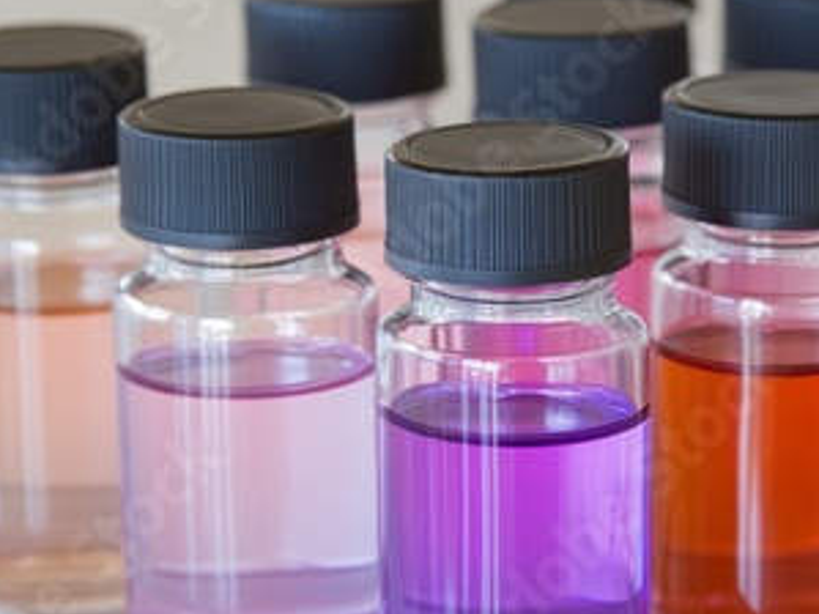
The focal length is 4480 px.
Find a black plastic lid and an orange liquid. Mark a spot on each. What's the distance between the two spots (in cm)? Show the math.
Black plastic lid: at (508, 204), depth ≈ 43.8 cm
Orange liquid: at (776, 505), depth ≈ 47.5 cm
Gap in the image plane ≈ 4.2 cm
Depth gap = 47.5 - 43.8 = 3.7 cm
Total distance = sqrt(gap in the image plane^2 + depth gap^2) = sqrt(4.2^2 + 3.7^2) = 5.6 cm
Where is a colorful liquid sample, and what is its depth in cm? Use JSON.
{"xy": [516, 568], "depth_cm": 45.4}
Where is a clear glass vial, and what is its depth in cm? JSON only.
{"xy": [513, 448], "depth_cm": 45.2}
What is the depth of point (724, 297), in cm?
47.5
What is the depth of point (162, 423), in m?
0.480
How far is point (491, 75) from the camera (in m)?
0.508
